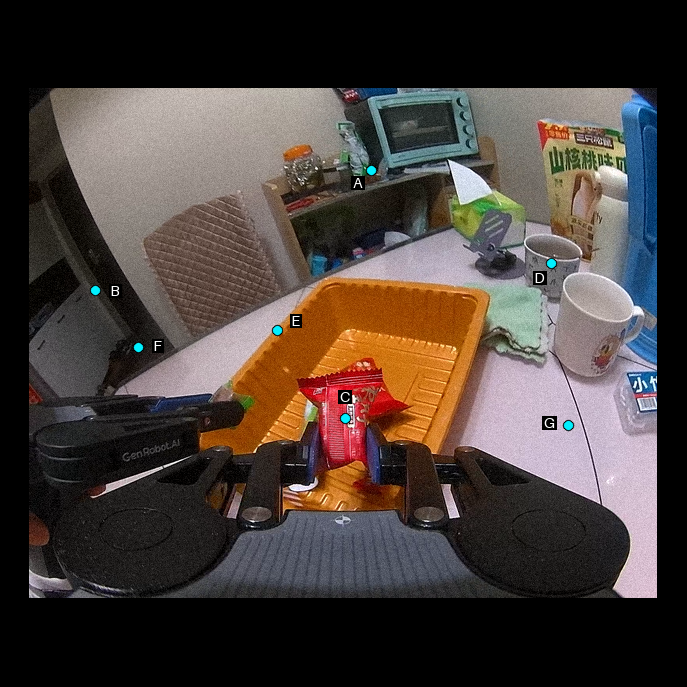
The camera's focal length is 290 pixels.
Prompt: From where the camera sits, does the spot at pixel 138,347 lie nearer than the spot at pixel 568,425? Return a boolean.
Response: False

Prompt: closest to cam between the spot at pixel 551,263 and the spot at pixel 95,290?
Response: The closer one is the spot at pixel 551,263.

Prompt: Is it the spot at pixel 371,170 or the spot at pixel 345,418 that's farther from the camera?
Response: The spot at pixel 371,170 is more distant.

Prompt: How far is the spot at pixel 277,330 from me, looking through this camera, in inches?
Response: Roughly 12.9 inches.

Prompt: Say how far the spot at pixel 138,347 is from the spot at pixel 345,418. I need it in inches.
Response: 117.2 inches or so.

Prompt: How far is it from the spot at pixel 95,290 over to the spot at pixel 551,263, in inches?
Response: About 131.8 inches apart.

